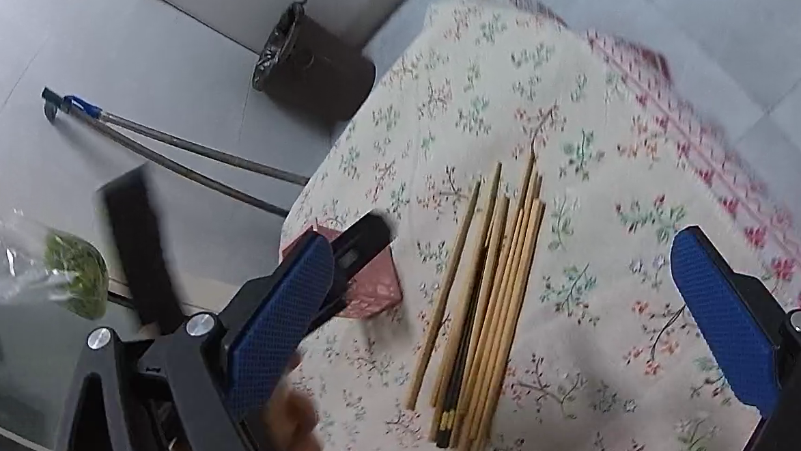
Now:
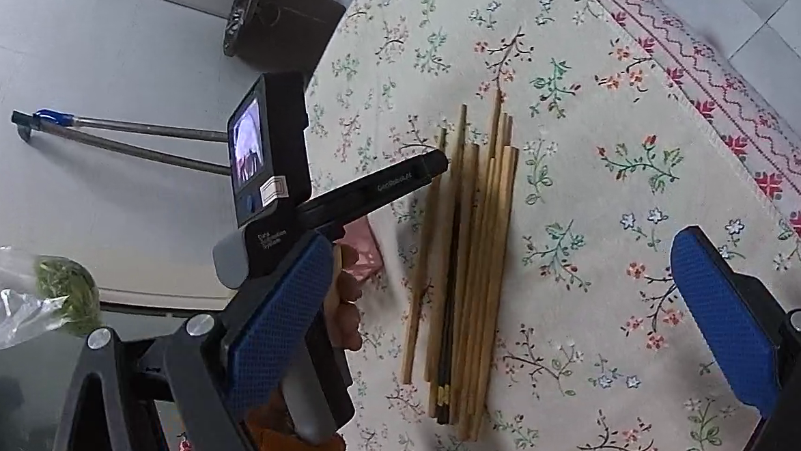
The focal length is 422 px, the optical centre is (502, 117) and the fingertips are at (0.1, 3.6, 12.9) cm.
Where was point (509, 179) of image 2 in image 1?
[535, 228]
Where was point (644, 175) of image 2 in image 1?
[653, 228]
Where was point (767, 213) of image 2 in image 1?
[751, 259]
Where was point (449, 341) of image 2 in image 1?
[460, 369]
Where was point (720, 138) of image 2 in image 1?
[717, 199]
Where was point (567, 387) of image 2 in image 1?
[569, 411]
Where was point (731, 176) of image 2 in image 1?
[724, 230]
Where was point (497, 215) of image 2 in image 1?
[520, 259]
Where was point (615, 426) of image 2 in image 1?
[611, 447]
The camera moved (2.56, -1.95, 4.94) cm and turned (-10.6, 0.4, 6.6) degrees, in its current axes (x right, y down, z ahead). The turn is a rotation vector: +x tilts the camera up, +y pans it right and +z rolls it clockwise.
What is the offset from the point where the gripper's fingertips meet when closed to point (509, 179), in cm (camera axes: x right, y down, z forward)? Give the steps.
Same point in image 1: (535, 228)
Lens distortion: too large to triangulate
Depth ≈ 29.2 cm
Right of the camera = (x − centre x) × depth ÷ focal length = (509 − 502) × 29.2 ÷ 422 = 0.5 cm
Down from the camera = (y − centre y) × depth ÷ focal length = (179 − 117) × 29.2 ÷ 422 = 4.3 cm
Offset = (right, down, depth) − fingertips = (0.5, 4.3, 29.2) − (0.1, 3.6, 12.9) = (0.4, 0.7, 16.3) cm
Between the fingers? no
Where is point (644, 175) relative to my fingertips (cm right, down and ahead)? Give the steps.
Same point in image 1: (653, 228)
Lens distortion: too large to triangulate
Depth ≈ 22.6 cm
Right of the camera ≈ 8.0 cm
Down from the camera ≈ 3.3 cm
Offset = (right, down, depth) − fingertips = (8.0, 3.3, 22.6) − (0.1, 3.6, 12.9) = (7.9, -0.3, 9.7) cm
Between the fingers? no
